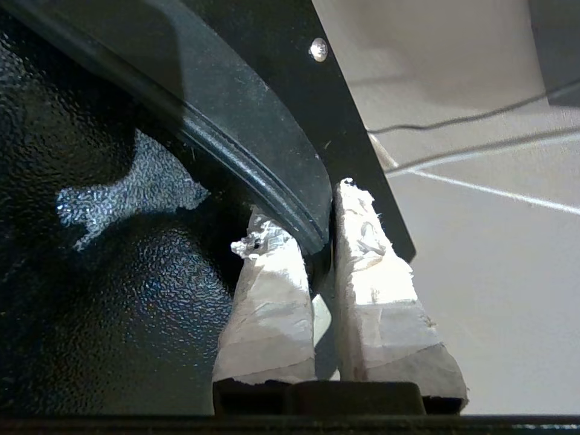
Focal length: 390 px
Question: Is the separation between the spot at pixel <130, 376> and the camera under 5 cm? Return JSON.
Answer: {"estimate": false}

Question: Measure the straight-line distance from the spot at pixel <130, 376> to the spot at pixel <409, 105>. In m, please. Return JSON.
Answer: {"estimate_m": 0.354}

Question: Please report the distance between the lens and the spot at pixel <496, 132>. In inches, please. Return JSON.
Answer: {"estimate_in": 14.4}

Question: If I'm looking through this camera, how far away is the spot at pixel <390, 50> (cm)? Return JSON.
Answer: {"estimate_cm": 32.3}

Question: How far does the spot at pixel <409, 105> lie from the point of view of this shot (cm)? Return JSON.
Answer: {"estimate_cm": 38.7}

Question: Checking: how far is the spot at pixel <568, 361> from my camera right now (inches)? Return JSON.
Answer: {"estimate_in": 17.7}

